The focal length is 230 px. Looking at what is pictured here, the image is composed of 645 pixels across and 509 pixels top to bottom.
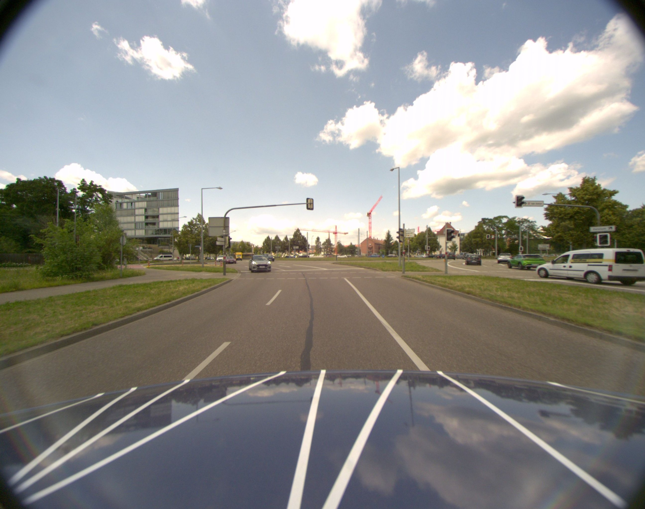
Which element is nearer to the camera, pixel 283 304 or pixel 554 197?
pixel 283 304

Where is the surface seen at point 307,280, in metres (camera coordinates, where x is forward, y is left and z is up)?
(14.52, 1.03, -1.49)

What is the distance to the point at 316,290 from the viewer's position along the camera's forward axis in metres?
10.5

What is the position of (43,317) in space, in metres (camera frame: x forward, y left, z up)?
(6.22, 7.68, -1.65)

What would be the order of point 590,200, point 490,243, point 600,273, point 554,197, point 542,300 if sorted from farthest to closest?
point 490,243 > point 554,197 > point 590,200 > point 600,273 > point 542,300

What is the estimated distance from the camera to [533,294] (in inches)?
309

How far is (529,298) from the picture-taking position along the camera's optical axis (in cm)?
681

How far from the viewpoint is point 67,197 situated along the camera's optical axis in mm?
39584

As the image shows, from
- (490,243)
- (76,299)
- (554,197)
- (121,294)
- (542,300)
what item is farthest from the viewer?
(490,243)

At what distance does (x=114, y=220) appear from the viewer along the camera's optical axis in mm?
20251

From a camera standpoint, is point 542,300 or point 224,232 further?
point 224,232

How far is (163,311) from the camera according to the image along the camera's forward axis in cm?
690

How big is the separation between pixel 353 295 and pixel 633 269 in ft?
40.0

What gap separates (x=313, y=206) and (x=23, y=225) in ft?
161

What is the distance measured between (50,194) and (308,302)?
56.3 metres

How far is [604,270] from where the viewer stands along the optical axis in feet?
34.3

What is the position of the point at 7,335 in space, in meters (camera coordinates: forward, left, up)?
(4.76, 6.65, -1.64)

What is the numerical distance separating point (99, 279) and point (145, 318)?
10.6 m

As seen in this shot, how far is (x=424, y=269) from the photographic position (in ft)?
63.8

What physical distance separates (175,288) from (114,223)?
52.0ft

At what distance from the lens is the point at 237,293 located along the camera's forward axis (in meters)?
10.5

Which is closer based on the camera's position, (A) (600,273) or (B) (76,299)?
(B) (76,299)

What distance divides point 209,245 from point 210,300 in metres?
61.2
